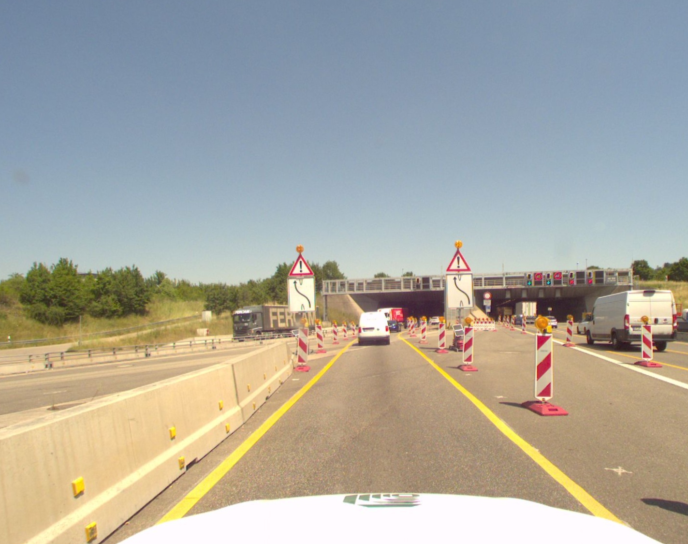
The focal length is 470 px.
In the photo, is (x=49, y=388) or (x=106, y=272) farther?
(x=106, y=272)

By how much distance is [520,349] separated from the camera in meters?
20.7

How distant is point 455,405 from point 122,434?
5660 millimetres

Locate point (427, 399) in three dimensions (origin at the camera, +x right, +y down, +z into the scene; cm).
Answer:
(160, 239, 861)

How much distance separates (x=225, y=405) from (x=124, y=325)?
70.6 meters

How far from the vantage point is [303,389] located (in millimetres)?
10350

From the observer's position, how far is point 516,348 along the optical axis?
70.6 feet

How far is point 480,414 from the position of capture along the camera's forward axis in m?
7.18

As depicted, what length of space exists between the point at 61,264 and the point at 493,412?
69.7m

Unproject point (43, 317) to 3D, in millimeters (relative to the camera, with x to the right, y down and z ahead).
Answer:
(-35272, 5526, 57806)

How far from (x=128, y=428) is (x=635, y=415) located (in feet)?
23.0

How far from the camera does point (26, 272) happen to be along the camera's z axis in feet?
199

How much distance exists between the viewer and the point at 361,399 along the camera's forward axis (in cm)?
877

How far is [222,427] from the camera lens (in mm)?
5942

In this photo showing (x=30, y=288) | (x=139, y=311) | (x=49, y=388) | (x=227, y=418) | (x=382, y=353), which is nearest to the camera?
(x=227, y=418)

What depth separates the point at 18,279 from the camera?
62.6 meters

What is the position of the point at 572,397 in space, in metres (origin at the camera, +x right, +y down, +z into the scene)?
(4.37, 2.35, 8.47)

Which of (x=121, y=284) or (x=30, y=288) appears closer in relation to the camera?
(x=30, y=288)

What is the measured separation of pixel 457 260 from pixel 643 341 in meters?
9.11

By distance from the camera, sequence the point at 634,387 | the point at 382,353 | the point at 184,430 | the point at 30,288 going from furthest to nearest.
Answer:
the point at 30,288, the point at 382,353, the point at 634,387, the point at 184,430

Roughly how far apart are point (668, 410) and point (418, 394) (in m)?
4.33

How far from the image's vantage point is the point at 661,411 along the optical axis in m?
7.02

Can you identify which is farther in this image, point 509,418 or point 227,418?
point 509,418
